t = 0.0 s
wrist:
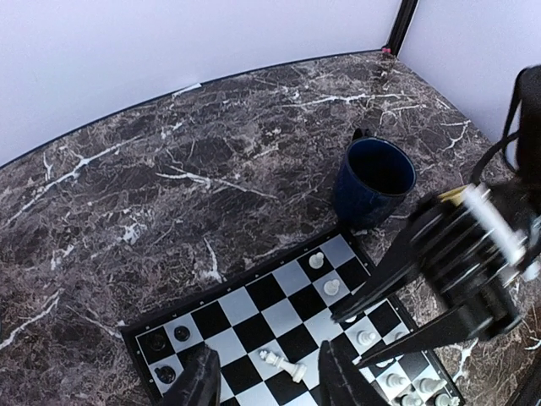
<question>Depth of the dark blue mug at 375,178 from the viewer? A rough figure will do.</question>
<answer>376 millimetres.</answer>
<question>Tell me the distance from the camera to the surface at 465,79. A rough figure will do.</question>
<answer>556 millimetres.</answer>
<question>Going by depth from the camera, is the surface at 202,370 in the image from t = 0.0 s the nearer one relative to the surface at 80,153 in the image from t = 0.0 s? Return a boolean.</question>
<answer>True</answer>
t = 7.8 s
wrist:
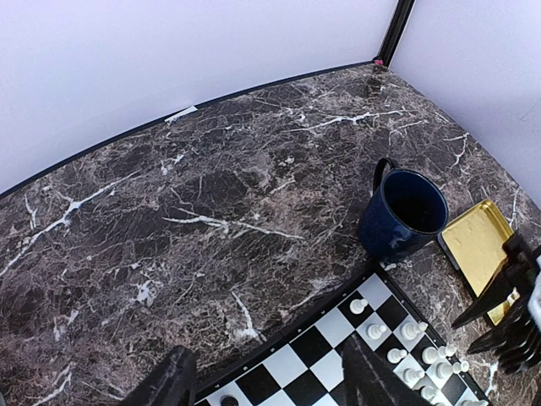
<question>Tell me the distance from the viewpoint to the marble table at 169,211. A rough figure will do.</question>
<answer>345 millimetres.</answer>
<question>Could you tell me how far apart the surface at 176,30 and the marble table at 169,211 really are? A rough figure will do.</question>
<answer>267 millimetres.</answer>
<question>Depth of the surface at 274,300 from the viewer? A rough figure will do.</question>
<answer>298 millimetres.</answer>
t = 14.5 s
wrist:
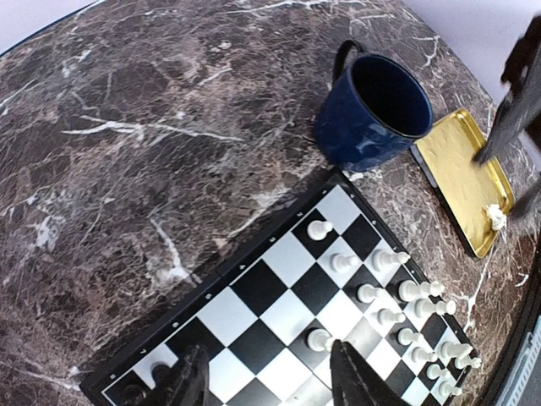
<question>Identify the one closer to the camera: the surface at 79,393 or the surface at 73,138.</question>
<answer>The surface at 79,393.</answer>
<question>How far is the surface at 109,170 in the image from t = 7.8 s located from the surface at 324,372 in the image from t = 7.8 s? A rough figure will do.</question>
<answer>370 millimetres.</answer>
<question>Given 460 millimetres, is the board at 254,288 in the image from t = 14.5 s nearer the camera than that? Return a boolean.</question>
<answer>True</answer>
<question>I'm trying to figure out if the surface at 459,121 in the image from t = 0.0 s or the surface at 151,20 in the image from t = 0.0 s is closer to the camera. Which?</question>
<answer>The surface at 151,20 in the image from t = 0.0 s.</answer>
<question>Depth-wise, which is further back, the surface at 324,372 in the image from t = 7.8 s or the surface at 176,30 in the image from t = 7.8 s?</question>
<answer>The surface at 176,30 in the image from t = 7.8 s.</answer>
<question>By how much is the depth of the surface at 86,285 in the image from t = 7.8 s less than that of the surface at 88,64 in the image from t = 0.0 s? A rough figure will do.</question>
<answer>102 millimetres.</answer>
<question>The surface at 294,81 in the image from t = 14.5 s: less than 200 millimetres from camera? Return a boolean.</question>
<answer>False</answer>
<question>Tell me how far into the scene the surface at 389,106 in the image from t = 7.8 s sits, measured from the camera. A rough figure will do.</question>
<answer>540 millimetres.</answer>
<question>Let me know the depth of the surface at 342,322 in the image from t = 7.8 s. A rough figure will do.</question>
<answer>274 millimetres.</answer>
